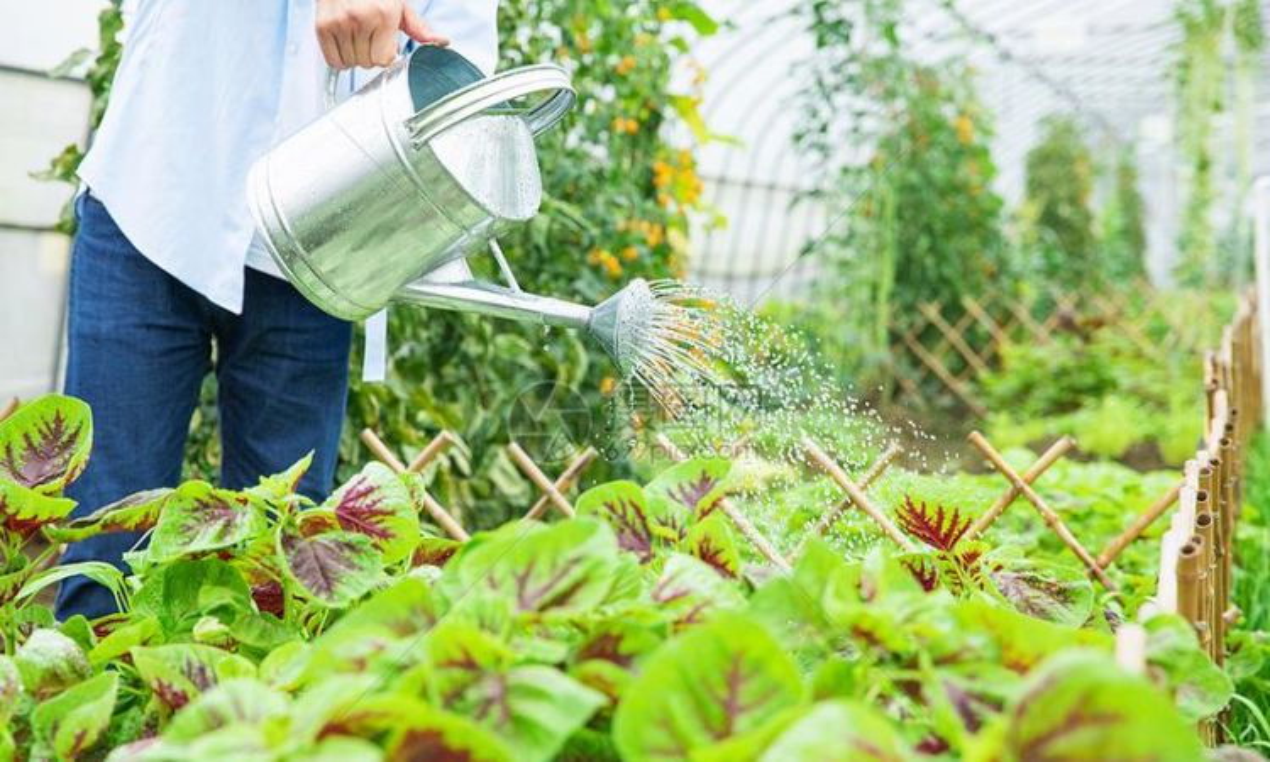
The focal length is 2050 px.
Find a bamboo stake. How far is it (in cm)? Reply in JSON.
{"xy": [1043, 510], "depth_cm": 268.2}
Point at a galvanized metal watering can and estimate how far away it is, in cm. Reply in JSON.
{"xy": [424, 197], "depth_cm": 219.8}
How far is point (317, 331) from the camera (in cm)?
264.3
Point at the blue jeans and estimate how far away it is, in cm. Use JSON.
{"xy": [168, 373], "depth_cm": 258.0}
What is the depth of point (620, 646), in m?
1.661
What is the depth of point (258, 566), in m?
1.905
